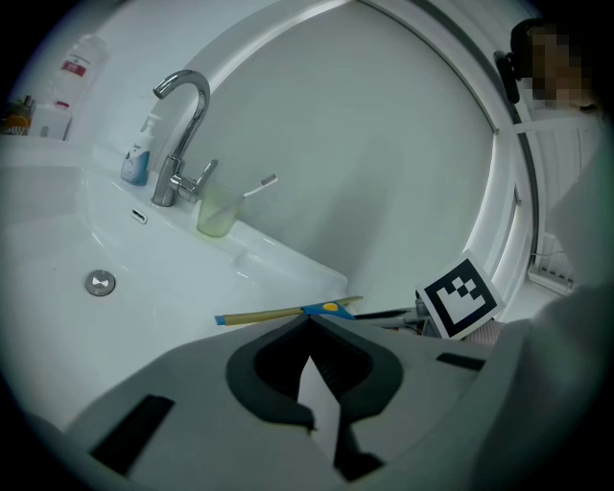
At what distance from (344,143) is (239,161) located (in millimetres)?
357

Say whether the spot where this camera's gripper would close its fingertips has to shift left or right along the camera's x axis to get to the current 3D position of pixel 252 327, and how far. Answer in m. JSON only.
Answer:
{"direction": "left", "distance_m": 0.042}

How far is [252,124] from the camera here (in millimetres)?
377

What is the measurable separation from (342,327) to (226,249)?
0.265 metres

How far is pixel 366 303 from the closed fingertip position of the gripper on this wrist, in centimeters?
59.2

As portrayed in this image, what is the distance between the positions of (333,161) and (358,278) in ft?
1.466

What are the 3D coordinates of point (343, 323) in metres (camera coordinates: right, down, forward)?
(0.025, 0.051, 0.087)

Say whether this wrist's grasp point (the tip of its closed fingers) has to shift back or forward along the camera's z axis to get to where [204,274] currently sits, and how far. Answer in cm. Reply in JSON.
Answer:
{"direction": "forward", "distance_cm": 12.8}

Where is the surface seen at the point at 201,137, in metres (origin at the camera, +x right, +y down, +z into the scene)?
(-0.357, -0.371, 0.362)

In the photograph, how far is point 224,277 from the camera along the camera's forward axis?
0.249 metres

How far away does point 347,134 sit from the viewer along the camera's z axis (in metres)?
0.422

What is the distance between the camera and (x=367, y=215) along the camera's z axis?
500 mm

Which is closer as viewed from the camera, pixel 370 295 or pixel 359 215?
pixel 359 215

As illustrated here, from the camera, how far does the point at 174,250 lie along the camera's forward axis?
0.713 feet

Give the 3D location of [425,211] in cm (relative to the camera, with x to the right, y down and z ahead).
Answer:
(52.9, -15.4, 53.1)

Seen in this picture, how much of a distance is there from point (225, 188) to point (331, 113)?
1.473ft

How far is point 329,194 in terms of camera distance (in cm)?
46.5

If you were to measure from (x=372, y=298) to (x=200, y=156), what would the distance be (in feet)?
2.862

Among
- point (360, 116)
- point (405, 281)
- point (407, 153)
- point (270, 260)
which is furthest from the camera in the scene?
point (405, 281)

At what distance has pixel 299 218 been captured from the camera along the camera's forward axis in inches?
18.60

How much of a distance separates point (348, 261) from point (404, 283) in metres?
0.340

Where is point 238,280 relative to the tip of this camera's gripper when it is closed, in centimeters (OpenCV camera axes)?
(-13.7, 1.2, 14.6)

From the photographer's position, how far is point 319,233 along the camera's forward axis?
0.493 metres

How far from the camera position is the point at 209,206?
0.790 feet

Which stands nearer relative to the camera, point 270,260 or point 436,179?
point 270,260

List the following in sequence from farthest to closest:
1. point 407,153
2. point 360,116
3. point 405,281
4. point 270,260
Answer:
point 405,281
point 407,153
point 360,116
point 270,260
